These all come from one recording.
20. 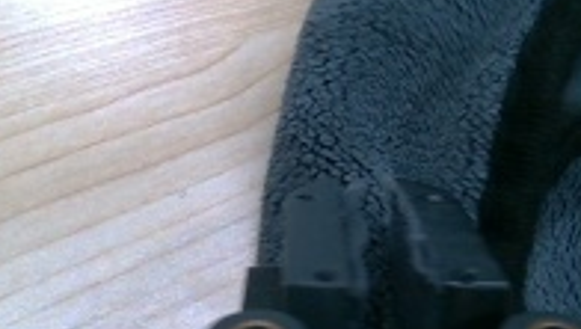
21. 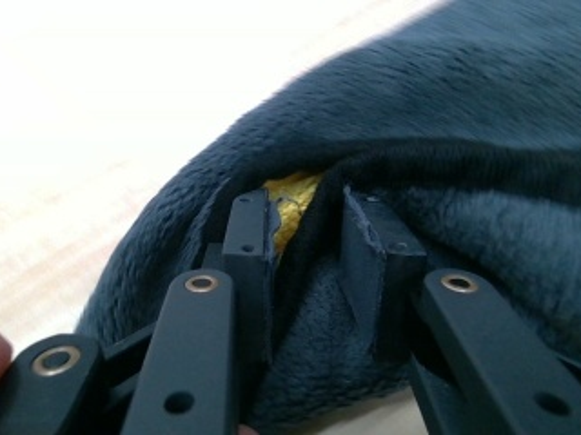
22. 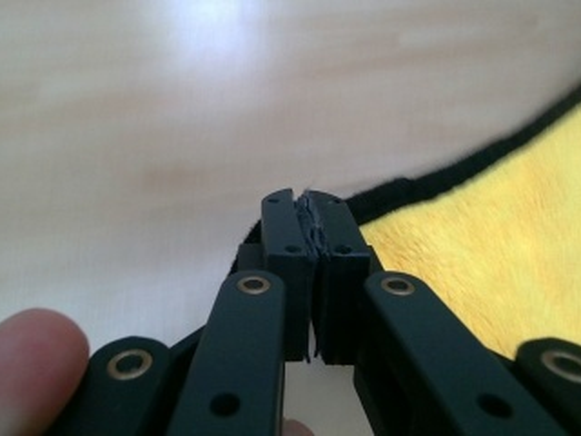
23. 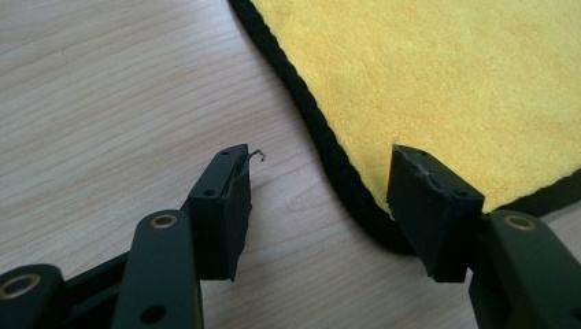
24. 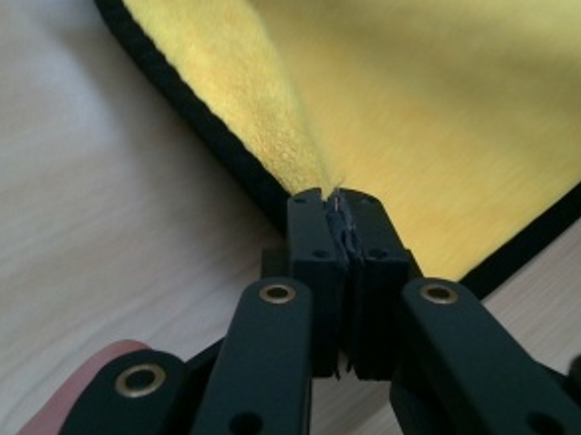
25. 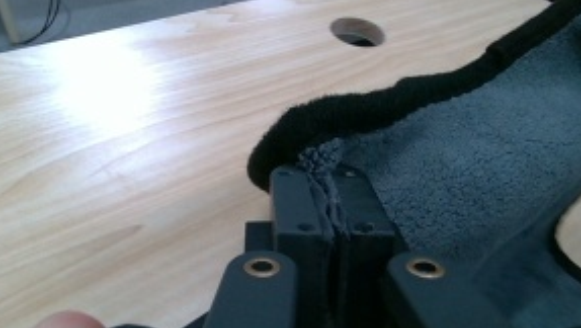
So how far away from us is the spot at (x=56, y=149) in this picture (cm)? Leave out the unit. 25.7
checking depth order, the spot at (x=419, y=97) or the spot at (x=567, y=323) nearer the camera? spot at (x=419, y=97)
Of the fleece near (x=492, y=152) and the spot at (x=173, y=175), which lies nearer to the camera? fleece near (x=492, y=152)
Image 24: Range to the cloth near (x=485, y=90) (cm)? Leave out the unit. 22.0
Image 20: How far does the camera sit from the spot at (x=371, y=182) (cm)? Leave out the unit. 11.6
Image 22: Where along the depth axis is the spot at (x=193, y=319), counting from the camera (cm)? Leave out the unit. 12.8
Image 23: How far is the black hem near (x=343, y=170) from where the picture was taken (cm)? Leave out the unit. 11.6
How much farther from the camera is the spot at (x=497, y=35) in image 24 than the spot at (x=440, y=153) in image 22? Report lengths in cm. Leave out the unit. 5.5
